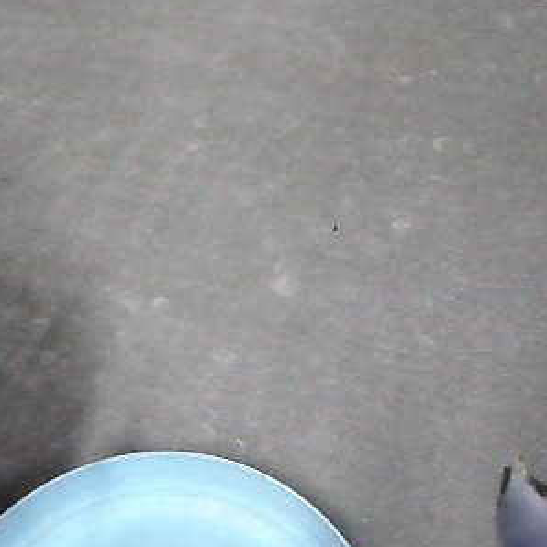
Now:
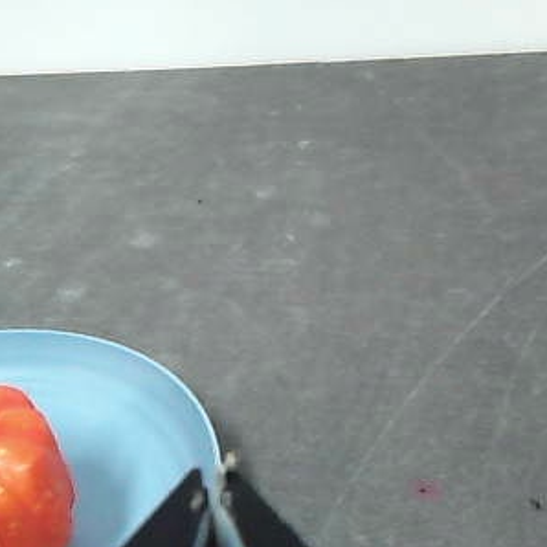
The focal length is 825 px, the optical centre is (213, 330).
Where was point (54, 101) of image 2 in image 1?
[163, 19]
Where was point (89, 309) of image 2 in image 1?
[241, 385]
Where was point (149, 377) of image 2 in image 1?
[322, 528]
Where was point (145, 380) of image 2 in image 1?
[318, 529]
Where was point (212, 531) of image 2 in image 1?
on the gripper
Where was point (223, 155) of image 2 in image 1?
[355, 151]
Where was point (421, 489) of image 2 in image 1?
out of view
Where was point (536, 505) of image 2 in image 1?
out of view
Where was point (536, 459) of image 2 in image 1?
out of view
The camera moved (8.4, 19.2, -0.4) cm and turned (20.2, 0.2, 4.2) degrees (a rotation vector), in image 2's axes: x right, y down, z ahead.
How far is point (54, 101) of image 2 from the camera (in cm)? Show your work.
Same point in image 1: (163, 19)
Lens distortion: small
Without the rotation = (163, 19) rotated by (-20.2, -0.2, -4.2) degrees = (152, 327)
Shift in y = 327 − 101 = 226 px
Pixels from centre = 327 − 330 = -3 px
Depth = (focal length × move down − pixels from centre × move ahead) / shift = (825 × 19.2 − (-3) × (-0.4)) / 226 = (15840 − 1.2) / 226 = 15838.8 / 226 = 70.1 cm
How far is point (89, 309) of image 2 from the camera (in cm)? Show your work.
Same point in image 1: (241, 385)
Lens distortion: small
Without the rotation = (241, 385) rotated by (-20.2, -0.2, -4.2) degrees = (256, 695)
Shift in y = 695 − 309 = 386 px
Pixels from centre = 695 − 330 = 365 px
Depth = (focal length × move down − pixels from centre × move ahead) / shift = (825 × 19.2 − 365 × (-0.4)) / 386 = (15840 − (-146)) / 386 = 15986 / 386 = 41.4 cm
